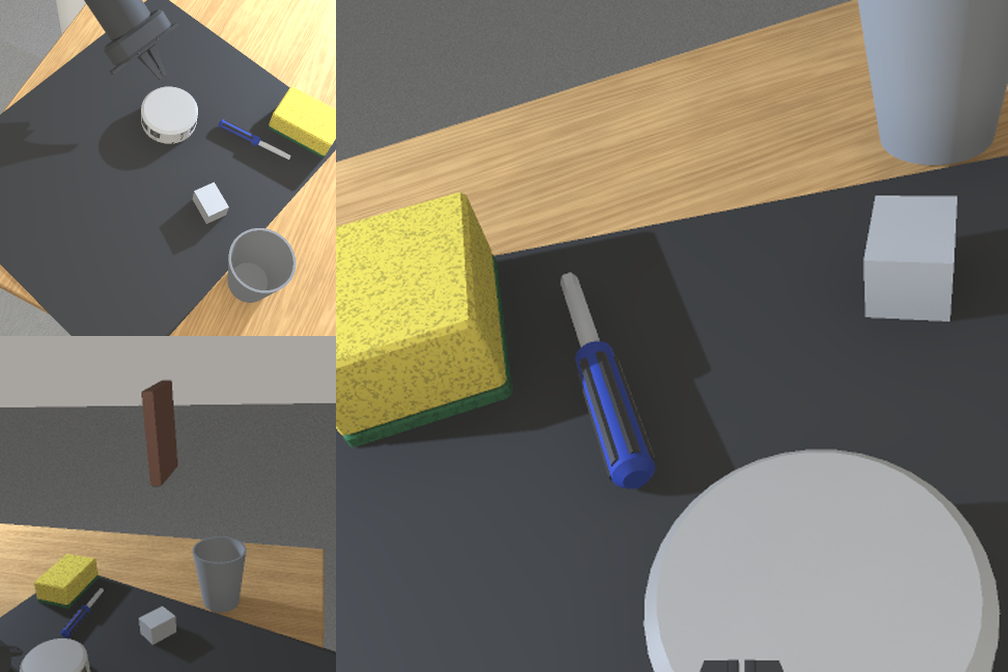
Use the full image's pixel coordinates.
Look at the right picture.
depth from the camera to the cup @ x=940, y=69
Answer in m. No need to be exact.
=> Roughly 0.32 m.
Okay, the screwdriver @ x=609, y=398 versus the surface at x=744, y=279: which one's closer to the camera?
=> Should be the screwdriver @ x=609, y=398.
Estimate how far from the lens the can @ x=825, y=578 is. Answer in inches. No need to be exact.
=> Looks like 7 in.
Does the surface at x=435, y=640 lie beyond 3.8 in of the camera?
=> yes
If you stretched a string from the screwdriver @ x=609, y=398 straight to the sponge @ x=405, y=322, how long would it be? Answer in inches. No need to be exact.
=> Close to 3 in.
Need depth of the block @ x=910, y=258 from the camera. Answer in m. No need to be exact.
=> Looks like 0.27 m.
